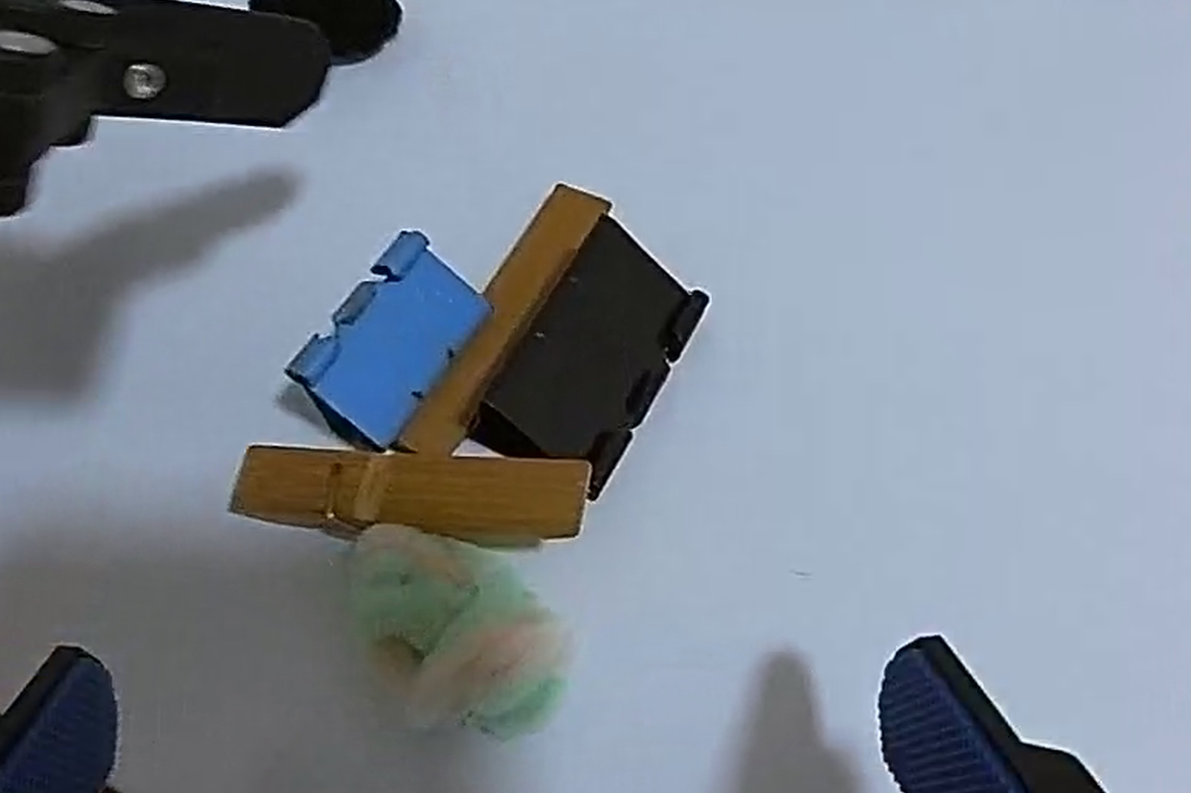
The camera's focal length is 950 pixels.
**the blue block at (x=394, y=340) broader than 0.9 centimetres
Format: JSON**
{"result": true}

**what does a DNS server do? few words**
Translates domain names to IP addresses

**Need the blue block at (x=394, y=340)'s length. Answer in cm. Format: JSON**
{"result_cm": 3.4}

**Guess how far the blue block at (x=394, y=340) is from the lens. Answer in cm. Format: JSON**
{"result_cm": 15.4}

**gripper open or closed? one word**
Open

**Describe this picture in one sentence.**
Two wooden pieces, a blue and a black clip-like item and a fuzzy green and pinkish ball sit clustered on a pale surface, with gripper fingers at the bottom edges.

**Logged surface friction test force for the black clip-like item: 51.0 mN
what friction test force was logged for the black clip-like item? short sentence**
The logged friction test force is 51.0 mN.

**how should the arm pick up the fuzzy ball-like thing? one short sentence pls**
Close on it gently from both sides, since it looks soft and squashable.

